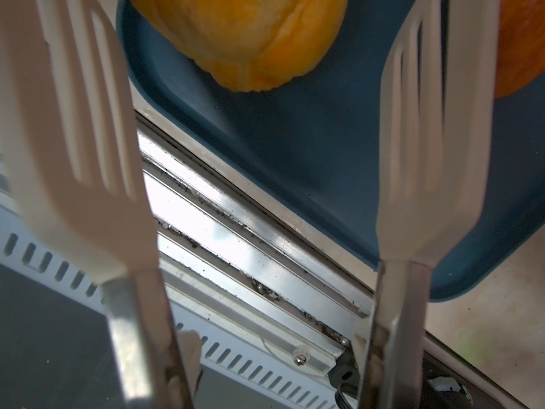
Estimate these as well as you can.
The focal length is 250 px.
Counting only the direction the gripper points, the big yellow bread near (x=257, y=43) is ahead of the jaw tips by 4 cm.
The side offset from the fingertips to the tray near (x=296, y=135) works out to 1 cm to the right.
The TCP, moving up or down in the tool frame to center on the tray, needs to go 6 cm up.
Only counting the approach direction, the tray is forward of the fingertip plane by 9 cm.
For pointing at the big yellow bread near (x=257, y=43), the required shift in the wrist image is up.
